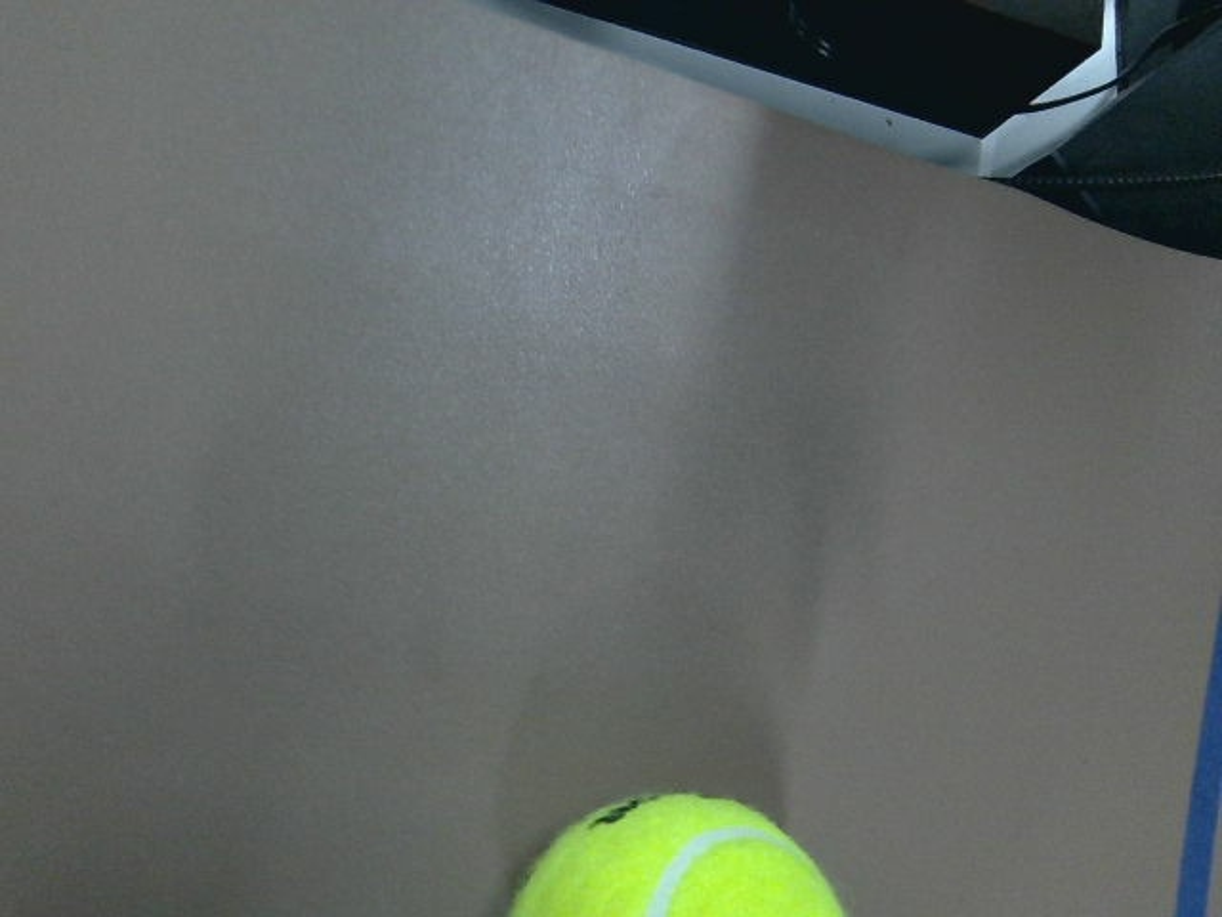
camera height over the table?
The camera is at 21.2 centimetres.
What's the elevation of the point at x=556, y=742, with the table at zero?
It's 0.0 centimetres up.
